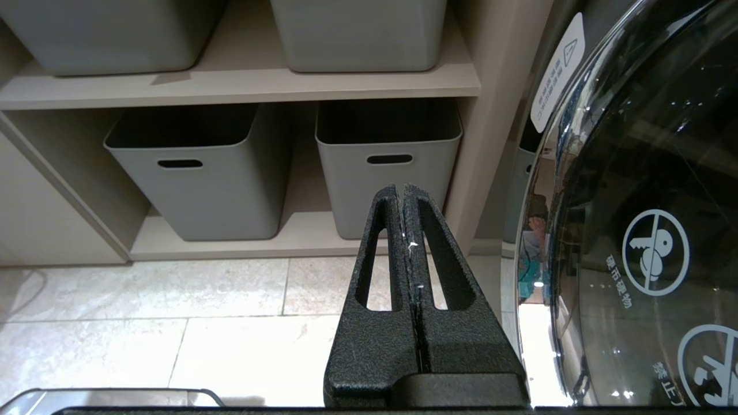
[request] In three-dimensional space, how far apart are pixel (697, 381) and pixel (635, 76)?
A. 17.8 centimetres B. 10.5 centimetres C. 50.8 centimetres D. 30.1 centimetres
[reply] A.
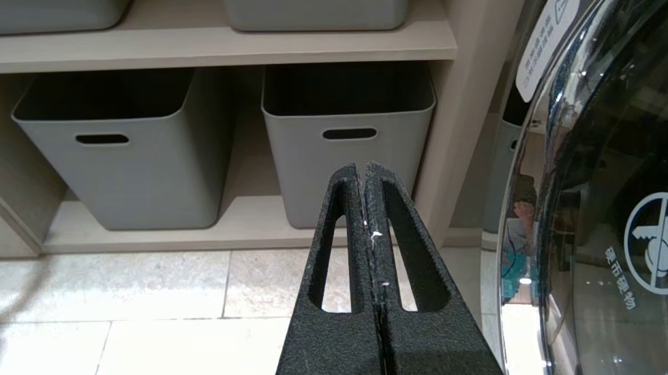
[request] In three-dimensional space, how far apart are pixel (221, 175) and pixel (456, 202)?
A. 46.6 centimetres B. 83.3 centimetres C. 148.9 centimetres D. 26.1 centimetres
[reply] A.
